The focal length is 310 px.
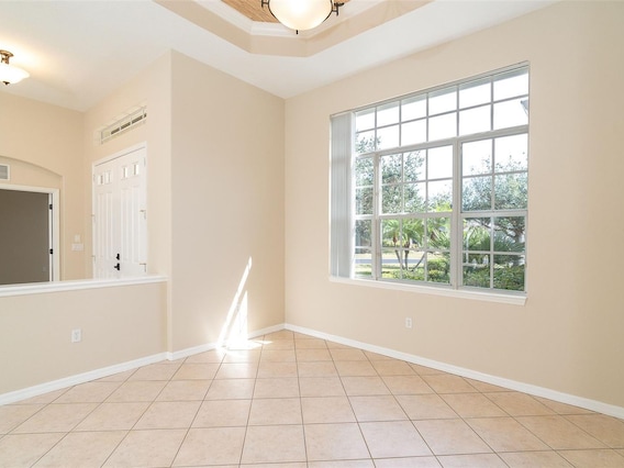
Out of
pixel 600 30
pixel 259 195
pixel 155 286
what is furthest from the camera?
pixel 259 195

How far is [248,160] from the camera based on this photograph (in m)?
4.24

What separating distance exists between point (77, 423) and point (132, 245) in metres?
2.20

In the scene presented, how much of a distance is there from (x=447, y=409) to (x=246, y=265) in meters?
2.80

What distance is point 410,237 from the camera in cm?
364

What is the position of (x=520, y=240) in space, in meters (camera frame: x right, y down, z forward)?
(1.94, 0.06, 2.90)

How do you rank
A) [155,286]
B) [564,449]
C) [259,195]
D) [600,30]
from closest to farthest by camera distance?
[564,449] → [600,30] → [155,286] → [259,195]

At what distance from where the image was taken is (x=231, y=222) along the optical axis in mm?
4039

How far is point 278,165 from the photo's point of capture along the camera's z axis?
465 centimetres

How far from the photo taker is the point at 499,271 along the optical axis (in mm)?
3019

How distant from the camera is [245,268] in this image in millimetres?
4210

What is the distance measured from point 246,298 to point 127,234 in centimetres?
176

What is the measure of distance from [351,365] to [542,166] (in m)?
2.65

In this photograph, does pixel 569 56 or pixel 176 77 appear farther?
pixel 176 77

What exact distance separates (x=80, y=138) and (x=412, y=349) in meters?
5.98

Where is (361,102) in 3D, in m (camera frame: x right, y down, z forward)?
(0.63, -1.65, 3.92)

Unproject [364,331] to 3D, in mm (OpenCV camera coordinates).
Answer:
(648, 1206, 3871)

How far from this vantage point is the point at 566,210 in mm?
2594

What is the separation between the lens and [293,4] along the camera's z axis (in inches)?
85.6

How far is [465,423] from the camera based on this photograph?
2299mm

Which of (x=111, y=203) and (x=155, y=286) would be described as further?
(x=111, y=203)

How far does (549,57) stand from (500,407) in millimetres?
2968
